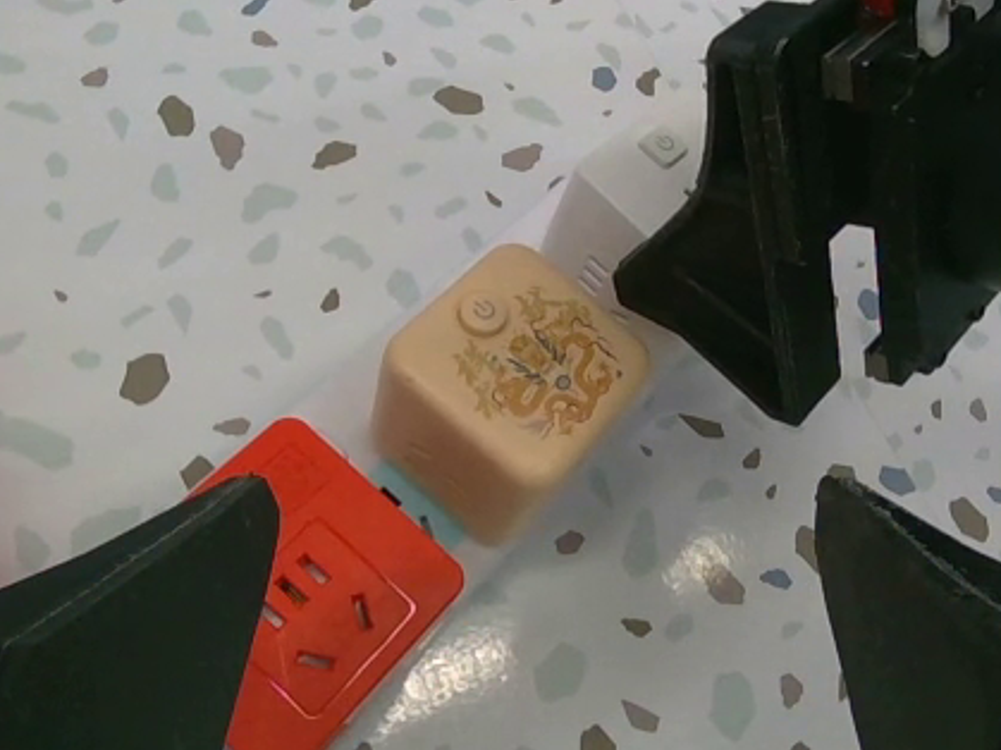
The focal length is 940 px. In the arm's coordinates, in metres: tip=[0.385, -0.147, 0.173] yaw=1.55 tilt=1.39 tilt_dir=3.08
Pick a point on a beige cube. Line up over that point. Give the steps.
Beige cube: at (512, 371)
Spot straight below the gripper: (437, 691)
Offset right in the picture ≈ 0.005 m
Offset up in the picture ≈ 0.063 m
Picture right, in the arm's axes = (cos(yaw), sin(yaw)) = (cos(1.55), sin(1.55)) = (0.021, 1.000)
Picture up, in the arm's axes = (-sin(yaw), cos(yaw)) = (-1.000, 0.021)
Move = offset right × picture right + offset up × picture up = 0.005 × (0.021, 1.000) + 0.063 × (-1.000, 0.021) = (-0.063, 0.006) m
Target = tip + move = (0.385, -0.147) + (-0.063, 0.006) = (0.322, -0.141) m
Distance to move = √((-0.063)² + 0.006²) = 0.063 m
Already lined up (within 0.02 m)? 0.063 ≥ 0.02, so no
